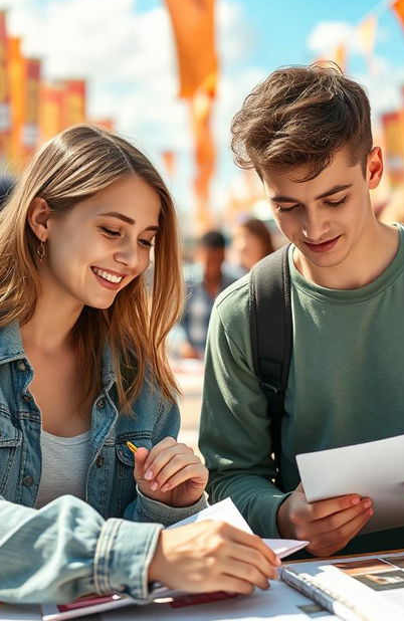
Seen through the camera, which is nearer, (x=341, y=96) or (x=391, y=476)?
(x=391, y=476)

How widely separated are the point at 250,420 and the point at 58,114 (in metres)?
12.7

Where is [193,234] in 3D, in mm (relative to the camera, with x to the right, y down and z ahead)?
(-461, -4110, 47758)

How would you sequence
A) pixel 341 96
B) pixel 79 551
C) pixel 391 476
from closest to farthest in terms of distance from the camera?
pixel 79 551 < pixel 391 476 < pixel 341 96

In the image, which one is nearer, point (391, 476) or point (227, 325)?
point (391, 476)

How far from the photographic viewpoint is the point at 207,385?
6.41ft

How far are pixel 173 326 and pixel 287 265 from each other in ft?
0.96

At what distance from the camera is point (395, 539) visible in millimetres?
1873

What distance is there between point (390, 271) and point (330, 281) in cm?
13

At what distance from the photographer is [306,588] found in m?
1.34

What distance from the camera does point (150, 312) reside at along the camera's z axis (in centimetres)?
201

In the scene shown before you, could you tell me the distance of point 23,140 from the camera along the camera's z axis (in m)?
12.6

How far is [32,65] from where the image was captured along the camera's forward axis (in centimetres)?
1243

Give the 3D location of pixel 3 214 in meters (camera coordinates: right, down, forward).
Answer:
(-0.41, -0.20, 1.85)

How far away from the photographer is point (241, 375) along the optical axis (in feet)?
6.28

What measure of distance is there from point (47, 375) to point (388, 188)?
13.1 meters

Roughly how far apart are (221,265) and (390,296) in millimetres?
4289

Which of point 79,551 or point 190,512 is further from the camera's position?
point 190,512

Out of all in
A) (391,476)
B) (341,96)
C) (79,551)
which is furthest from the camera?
(341,96)

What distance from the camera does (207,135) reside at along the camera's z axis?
44.3 feet

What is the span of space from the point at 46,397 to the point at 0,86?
861 centimetres

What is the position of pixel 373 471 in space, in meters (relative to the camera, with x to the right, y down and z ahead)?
(0.29, 0.27, 1.53)

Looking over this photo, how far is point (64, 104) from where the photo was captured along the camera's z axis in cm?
1409
